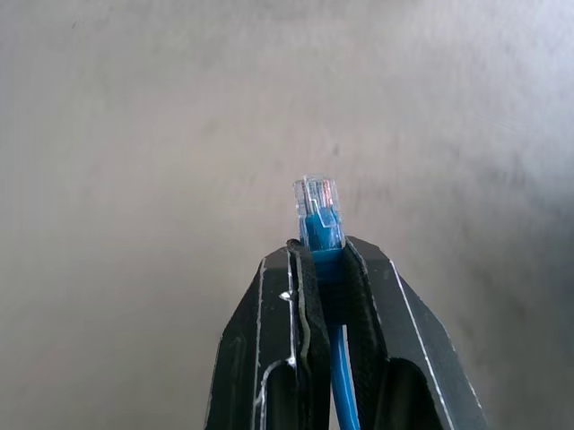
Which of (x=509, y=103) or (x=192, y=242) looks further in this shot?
(x=509, y=103)

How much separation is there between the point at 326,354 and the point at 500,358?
0.080 metres

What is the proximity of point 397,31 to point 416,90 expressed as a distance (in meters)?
0.038

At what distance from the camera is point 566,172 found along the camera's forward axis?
139 mm

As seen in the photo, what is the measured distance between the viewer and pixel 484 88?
0.159m

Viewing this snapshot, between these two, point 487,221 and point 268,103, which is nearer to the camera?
point 487,221

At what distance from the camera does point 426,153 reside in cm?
14.4

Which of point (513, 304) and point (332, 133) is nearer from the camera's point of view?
point (513, 304)

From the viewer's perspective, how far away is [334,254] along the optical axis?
0.087 meters

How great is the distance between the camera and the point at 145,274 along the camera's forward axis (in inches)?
4.83

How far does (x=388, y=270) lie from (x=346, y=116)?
96mm

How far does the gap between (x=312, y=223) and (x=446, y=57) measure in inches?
5.13

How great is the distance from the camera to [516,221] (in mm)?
130

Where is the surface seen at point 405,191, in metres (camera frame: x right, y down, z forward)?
(0.048, -0.009, 0.136)

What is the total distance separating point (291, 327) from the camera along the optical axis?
62mm

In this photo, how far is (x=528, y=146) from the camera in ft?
0.477

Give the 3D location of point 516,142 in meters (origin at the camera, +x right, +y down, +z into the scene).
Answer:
(0.098, -0.030, 0.146)
